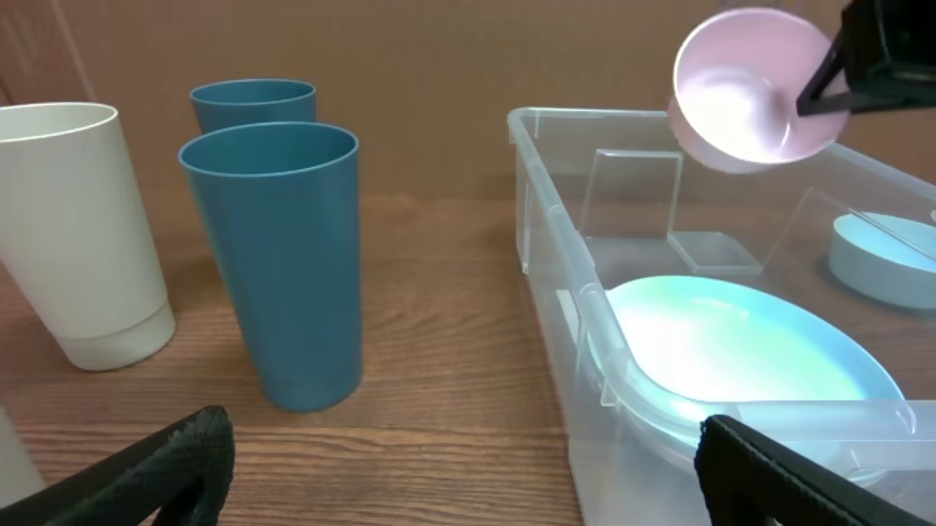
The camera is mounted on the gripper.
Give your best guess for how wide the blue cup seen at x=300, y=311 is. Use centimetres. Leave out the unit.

7.4

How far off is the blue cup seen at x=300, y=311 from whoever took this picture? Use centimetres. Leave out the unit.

25.9

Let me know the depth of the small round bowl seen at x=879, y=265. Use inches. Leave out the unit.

12.6

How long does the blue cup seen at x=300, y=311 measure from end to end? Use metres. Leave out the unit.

0.175

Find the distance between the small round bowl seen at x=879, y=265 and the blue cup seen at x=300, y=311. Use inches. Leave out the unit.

14.8

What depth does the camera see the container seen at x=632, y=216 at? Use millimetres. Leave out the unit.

493

